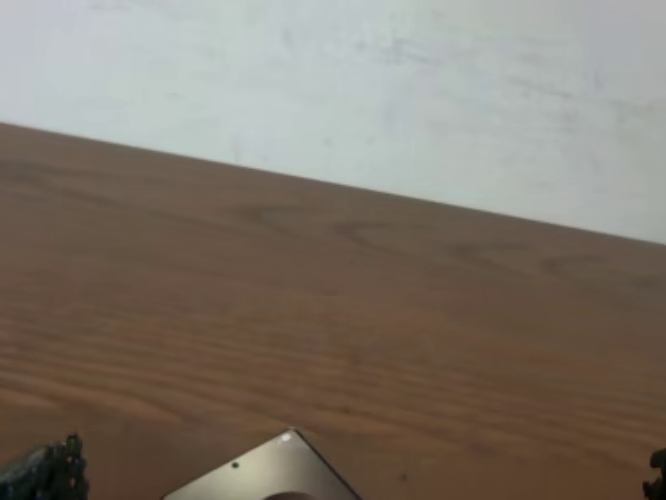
From the viewpoint of this photo, the surface at <292, 110> is 58.4 cm away.
The surface at <342, 230> sits 53.4 cm from the camera.
Relative to the surface at <206, 303>, the surface at <76, 61> is further back by 15.9 cm.
The distance between the lens and the surface at <65, 482> is 9.1 cm.
